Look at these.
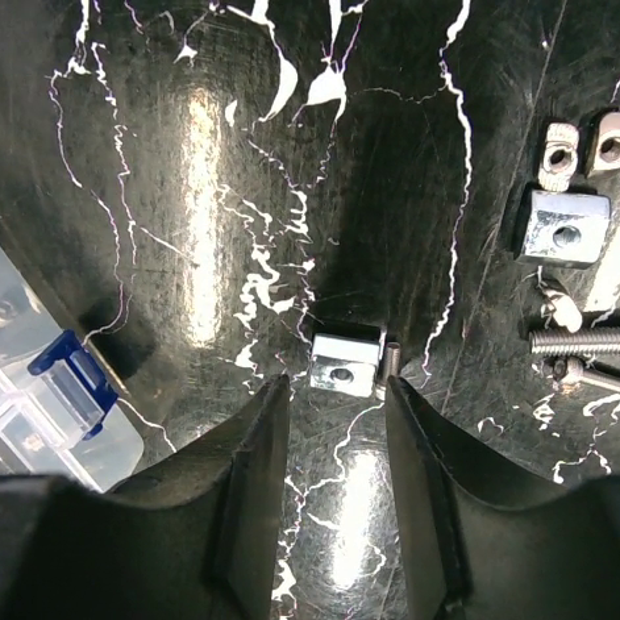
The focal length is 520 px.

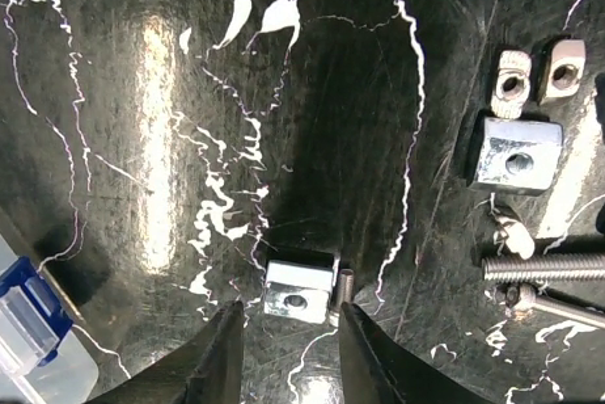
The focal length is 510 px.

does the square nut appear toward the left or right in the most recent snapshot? right
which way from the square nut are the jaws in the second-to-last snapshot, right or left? left
